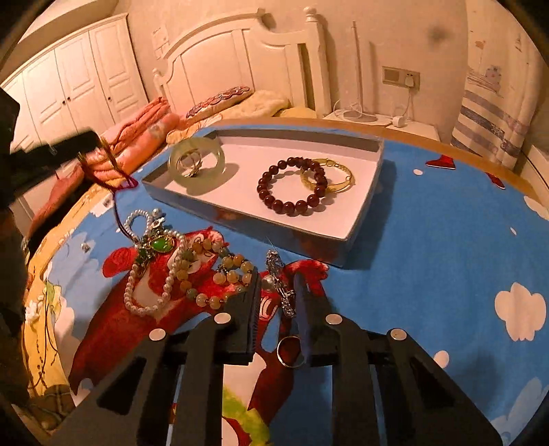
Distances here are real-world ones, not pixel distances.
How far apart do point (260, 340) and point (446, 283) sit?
0.144m

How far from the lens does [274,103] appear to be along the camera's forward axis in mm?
923

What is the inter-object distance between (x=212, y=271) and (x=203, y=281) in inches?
0.48

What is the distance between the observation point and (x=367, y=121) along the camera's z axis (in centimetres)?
72.8

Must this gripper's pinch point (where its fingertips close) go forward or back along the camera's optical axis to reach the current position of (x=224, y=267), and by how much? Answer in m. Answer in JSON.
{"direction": "forward", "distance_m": 0.035}

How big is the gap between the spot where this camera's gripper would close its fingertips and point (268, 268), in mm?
27

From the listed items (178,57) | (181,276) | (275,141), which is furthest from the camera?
(178,57)

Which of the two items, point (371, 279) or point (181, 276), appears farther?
point (181, 276)

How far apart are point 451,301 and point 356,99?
1022 millimetres

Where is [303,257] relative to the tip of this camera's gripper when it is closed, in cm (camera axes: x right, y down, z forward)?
(2.0, -1.2, 3.5)

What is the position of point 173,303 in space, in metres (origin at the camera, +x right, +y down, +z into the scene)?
(-0.084, 0.062, 0.151)

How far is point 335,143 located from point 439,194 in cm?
14.8

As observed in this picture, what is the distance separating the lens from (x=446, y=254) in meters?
0.136

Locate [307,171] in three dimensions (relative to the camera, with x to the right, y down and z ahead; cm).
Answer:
(3.6, -6.4, 23.3)

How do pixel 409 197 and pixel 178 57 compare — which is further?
pixel 178 57

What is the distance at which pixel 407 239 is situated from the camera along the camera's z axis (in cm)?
15.5

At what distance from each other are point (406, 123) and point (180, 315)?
0.990 meters

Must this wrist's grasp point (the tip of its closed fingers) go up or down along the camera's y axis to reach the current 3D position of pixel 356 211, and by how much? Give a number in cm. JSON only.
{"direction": "up", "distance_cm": 5.0}

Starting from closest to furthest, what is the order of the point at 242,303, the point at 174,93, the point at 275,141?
1. the point at 242,303
2. the point at 275,141
3. the point at 174,93

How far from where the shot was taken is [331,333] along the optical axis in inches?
2.75

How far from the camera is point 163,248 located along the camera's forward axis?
191 mm

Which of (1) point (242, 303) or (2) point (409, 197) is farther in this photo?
(2) point (409, 197)

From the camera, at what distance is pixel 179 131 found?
981mm

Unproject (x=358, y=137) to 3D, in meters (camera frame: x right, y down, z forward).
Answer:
(0.103, -0.112, 0.234)

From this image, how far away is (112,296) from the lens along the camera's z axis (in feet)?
0.534

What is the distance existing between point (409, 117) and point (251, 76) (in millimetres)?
874

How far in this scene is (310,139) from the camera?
272 mm
